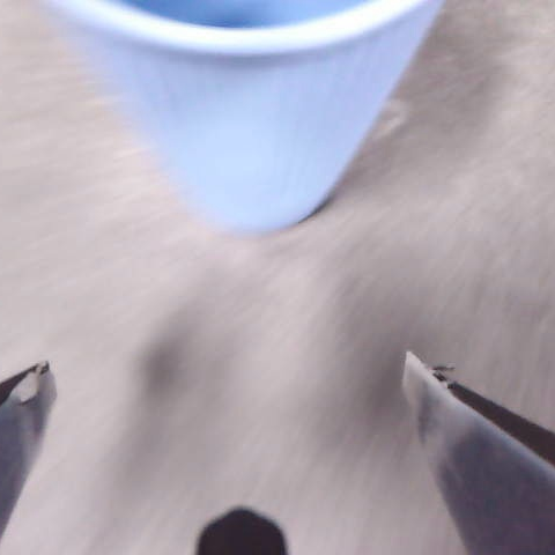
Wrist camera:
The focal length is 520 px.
The up/down move of the end effector in its own frame that lines it up with the cup is 69 mm up.
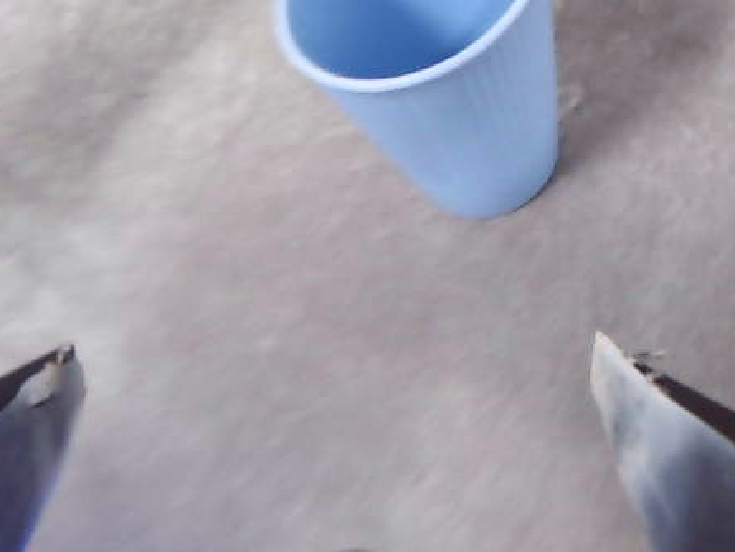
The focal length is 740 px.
The up/down move of the end effector in its own frame that lines it up with the blue ribbed cup is 49 mm up.
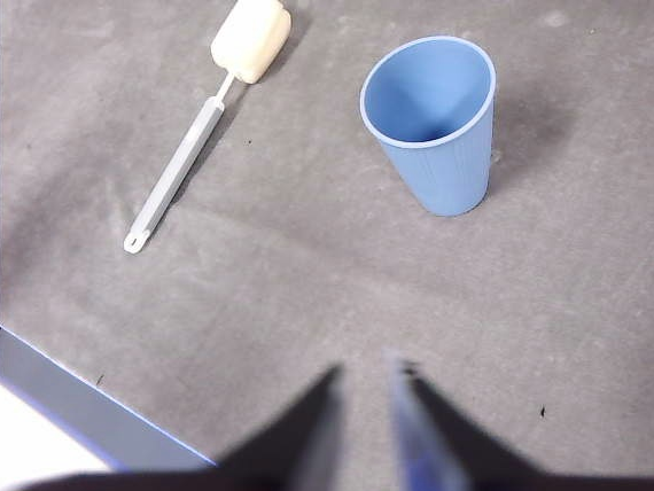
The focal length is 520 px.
The up/down move of the end effector in its own frame that lines it up with the cup is 56 mm up.
